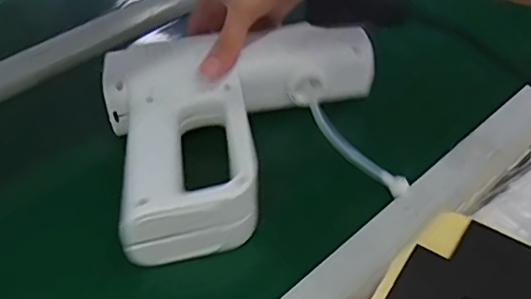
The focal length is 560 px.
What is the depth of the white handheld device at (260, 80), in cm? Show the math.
Edge pixels: (121, 244), (407, 182)
Real size ~ 21.5 cm
Size in pixels = sqrt((407 - 121)**2 + (244 - 182)**2) = 293 px
Distance from the camera = focal length * real size / size in pixels = 560 * 21.5 / 293 = 41.1 cm
